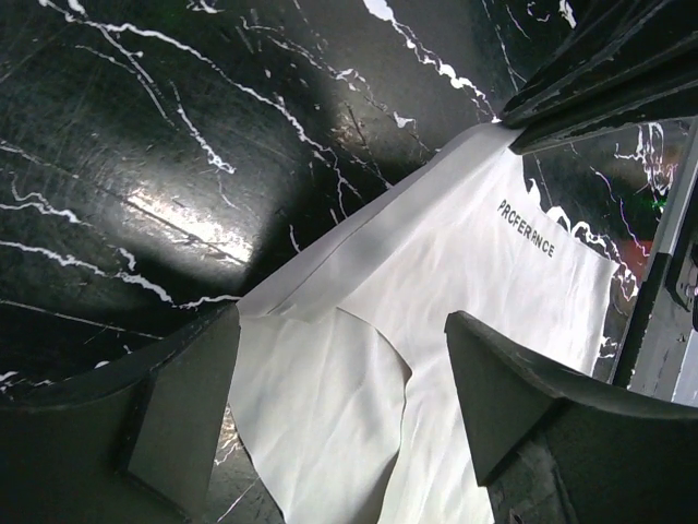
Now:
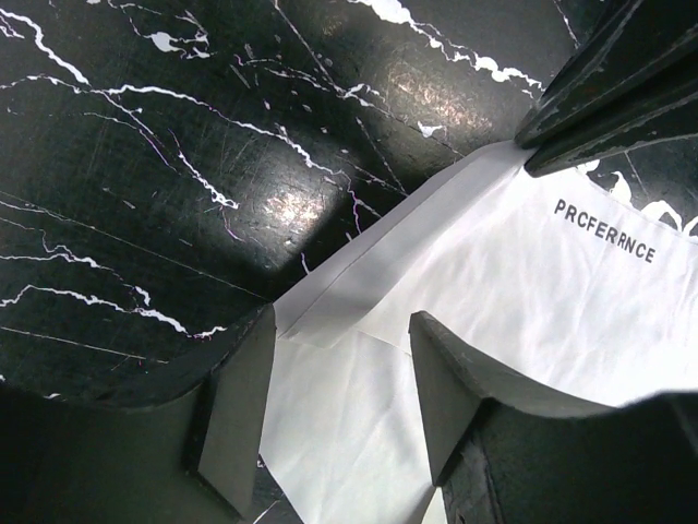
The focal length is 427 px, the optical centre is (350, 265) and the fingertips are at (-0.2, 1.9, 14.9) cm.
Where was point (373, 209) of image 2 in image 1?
[355, 188]
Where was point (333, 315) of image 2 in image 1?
[327, 289]
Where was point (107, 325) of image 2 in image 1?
[83, 291]
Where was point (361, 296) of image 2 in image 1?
[353, 270]
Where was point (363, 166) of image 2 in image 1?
[348, 146]
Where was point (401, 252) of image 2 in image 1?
[400, 224]
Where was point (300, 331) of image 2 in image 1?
[295, 304]
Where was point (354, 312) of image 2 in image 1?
[345, 287]
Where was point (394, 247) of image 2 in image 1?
[395, 218]
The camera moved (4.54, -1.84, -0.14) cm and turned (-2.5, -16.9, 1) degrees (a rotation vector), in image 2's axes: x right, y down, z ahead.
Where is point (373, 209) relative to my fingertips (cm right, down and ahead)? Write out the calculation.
In image 1: (355, 188)
Lens distortion: small
Corrected for the turn = (355, 188) rotated by (2.5, 16.9, -1) degrees = (484, 163)
Disparity in x = 484 - 373 = 111 px
Pixels from centre = 484 - 350 = 134 px
Depth = (focal length * move right - pixels from centre * move ahead) / disparity = (427 * 4.54 - 134 * (-0.14)) / 111 = (1938.58 - (-18.76)) / 111 = 1957.34 / 111 = 17.6 cm
Right of the camera = (x - centre x) * depth / focal length = (373 - 350) * 17.6 / 427 = 0.9 cm
Down from the camera = (y - centre y) * depth / focal length = (209 - 265) * 17.6 / 427 = -2.3 cm
From the fingertips = (right, down, depth) - fingertips = (0.9, -2.3, 17.6) - (-0.2, 1.9, 14.9) = (1.1, -4.2, 2.7) cm
Is that point where the fingertips would close? no
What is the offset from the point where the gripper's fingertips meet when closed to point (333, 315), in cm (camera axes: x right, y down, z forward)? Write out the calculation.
In image 1: (327, 289)
Lens distortion: small
Corrected for the turn = (327, 289) rotated by (2.5, 16.9, -1) degrees = (455, 270)
Disparity in x = 455 - 333 = 122 px
Pixels from centre = 455 - 350 = 105 px
Depth = (focal length * move right - pixels from centre * move ahead) / disparity = (427 * 4.54 - 105 * (-0.14)) / 122 = (1938.58 - (-14.7)) / 122 = 1953.28 / 122 = 16.0 cm
Right of the camera = (x - centre x) * depth / focal length = (333 - 350) * 16.0 / 427 = -0.6 cm
Down from the camera = (y - centre y) * depth / focal length = (315 - 265) * 16.0 / 427 = 1.9 cm
From the fingertips = (right, down, depth) - fingertips = (-0.6, 1.9, 16.0) - (-0.2, 1.9, 14.9) = (-0.4, 0.0, 1.1) cm
Is that point where the fingertips would close? maybe
